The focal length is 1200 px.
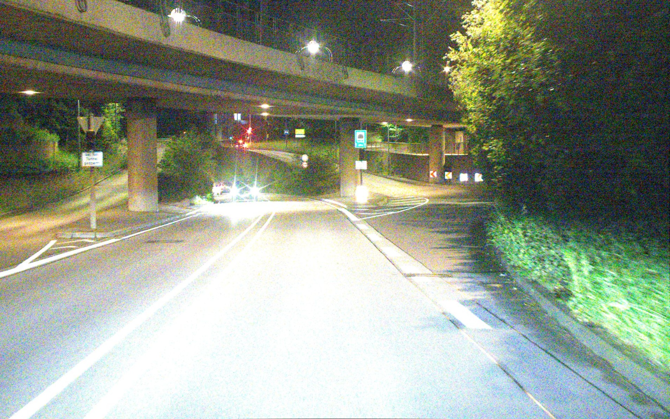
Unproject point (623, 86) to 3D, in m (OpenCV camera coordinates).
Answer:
(2.93, -1.18, 12.05)

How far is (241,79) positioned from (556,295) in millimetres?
38500

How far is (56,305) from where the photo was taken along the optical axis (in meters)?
15.0

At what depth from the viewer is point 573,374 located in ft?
32.1

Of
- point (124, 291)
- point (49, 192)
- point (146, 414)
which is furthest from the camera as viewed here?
point (49, 192)

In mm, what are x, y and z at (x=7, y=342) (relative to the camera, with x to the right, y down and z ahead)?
(-3153, 1319, 11600)

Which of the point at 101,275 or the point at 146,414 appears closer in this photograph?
the point at 146,414

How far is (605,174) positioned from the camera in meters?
14.3

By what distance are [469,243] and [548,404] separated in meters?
21.0

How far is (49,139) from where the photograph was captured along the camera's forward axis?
76196 mm

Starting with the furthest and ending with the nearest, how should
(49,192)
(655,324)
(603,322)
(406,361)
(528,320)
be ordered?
(49,192), (528,320), (603,322), (406,361), (655,324)

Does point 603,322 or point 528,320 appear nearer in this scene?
point 603,322

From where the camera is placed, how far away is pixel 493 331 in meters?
12.6

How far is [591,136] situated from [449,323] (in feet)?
8.70

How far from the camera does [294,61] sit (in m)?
53.6

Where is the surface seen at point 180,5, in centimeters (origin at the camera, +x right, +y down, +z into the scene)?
(-531, -691, 4174)

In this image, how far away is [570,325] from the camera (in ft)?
41.2

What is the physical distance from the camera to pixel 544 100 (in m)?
15.1

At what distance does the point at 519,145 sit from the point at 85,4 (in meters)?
18.2

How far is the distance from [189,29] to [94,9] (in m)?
8.34

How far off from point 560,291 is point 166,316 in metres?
5.00

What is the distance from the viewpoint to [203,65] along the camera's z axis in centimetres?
4644

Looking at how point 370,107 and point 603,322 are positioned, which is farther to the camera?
point 370,107
